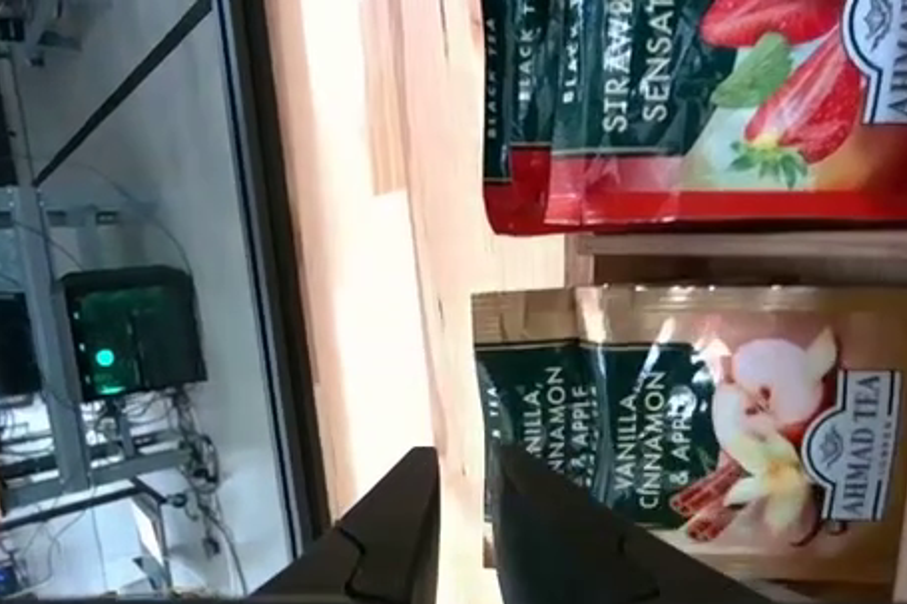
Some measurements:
- If the next step is grabbing the red strawberry sachet at pixel 742,100, which way, right or left in the camera image, should the gripper head?
- right
- Reading the photo right to left like a line of Arabic text, do you come to the beige vanilla-cinnamon-apple sachet at pixel 724,439 before or after the photo's centre?
- before
